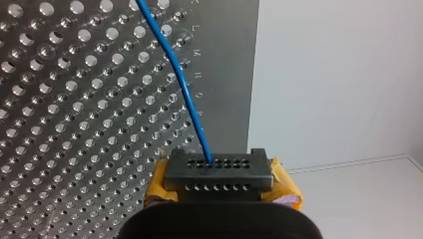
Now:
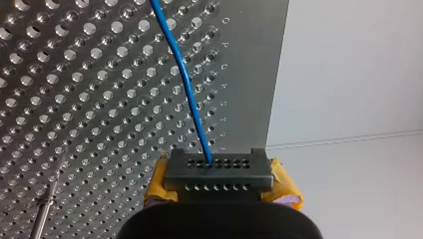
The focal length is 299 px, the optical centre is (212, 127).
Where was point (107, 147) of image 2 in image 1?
[106, 174]
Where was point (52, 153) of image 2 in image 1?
[50, 182]
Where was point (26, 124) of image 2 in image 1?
[25, 154]
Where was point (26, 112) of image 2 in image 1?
[26, 141]
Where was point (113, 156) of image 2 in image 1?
[111, 184]
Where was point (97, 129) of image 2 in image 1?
[95, 158]
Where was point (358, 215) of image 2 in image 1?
out of view
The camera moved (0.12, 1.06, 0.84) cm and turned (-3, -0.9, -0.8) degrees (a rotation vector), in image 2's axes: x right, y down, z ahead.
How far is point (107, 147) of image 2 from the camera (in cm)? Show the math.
In image 1: (106, 174)
Lens distortion: small
Without the rotation = (106, 174) rotated by (3, 0.9, 0.8) degrees = (111, 156)
Parallax in y = 156 - 147 = 9 px, too small to triangulate
Depth by eye ≈ 30.2 cm
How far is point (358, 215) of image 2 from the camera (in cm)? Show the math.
In image 1: out of view, so can't triangulate
Depth by eye ≈ 103.4 cm
